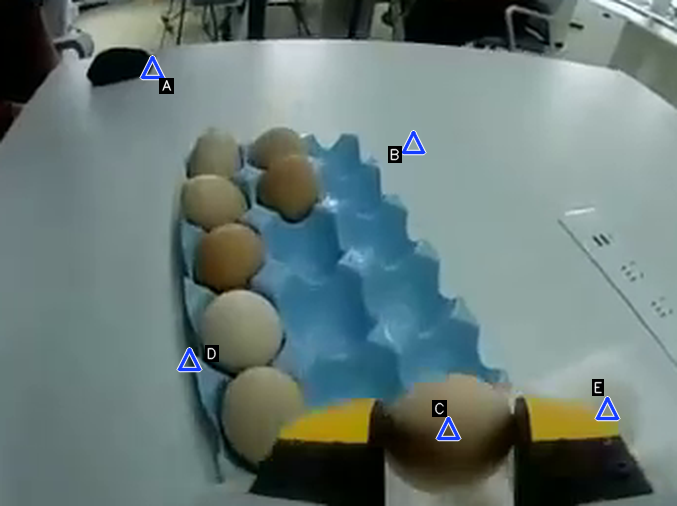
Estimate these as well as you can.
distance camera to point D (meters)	0.220
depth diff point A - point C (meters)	0.375
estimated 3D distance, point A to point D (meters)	0.423
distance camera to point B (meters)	0.393
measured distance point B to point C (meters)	0.338
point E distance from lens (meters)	0.170
